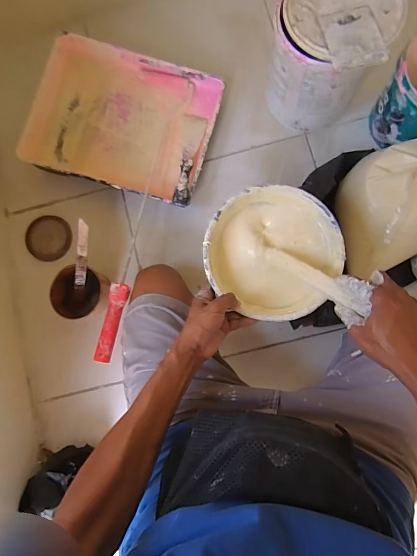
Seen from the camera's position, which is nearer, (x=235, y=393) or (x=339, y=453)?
(x=339, y=453)

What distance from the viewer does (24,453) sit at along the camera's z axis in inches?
24.74

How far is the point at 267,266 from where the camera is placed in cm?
51.7

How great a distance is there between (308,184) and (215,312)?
0.346 m

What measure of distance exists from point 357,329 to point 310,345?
0.950 ft

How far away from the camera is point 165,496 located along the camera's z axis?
1.196 feet

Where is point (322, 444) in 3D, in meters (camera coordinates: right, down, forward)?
(0.110, 0.161, 0.323)

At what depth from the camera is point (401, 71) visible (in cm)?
54.2

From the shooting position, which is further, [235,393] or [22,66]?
[22,66]

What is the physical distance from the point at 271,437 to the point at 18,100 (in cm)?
93.1

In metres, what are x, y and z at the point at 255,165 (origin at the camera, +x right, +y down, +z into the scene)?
(0.097, -0.235, 0.701)

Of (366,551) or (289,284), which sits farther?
(289,284)

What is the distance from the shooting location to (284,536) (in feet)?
0.840

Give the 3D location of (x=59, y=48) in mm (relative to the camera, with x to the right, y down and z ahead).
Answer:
(-306, -470, 687)

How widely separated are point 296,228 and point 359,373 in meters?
0.238

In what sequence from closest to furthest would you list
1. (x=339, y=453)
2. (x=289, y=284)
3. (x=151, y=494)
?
(x=339, y=453) < (x=151, y=494) < (x=289, y=284)

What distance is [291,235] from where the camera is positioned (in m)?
0.528

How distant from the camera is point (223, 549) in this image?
0.236 metres

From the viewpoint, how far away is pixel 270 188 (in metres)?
0.504

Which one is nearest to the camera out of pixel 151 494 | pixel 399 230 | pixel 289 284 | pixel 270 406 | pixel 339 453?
pixel 339 453

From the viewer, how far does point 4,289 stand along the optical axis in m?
0.708

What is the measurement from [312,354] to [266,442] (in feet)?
1.182

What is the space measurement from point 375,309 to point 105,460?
0.323m
